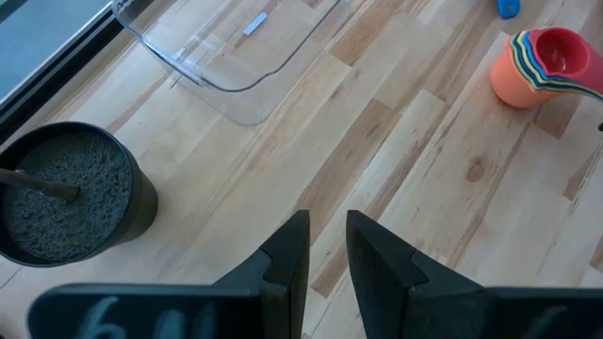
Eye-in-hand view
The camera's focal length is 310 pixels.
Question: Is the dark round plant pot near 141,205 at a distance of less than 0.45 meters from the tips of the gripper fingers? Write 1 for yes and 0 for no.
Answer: 1

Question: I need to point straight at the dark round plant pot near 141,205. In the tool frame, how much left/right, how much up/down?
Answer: left: 0.164 meters; down: 0.073 meters

